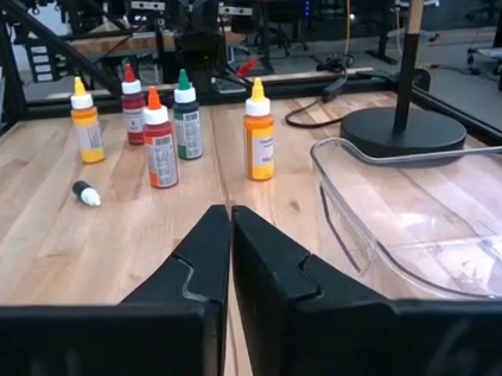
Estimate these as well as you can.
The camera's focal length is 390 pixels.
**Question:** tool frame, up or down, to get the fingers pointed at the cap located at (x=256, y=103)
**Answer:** down

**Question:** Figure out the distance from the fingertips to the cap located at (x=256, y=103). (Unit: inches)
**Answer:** 13.3 in

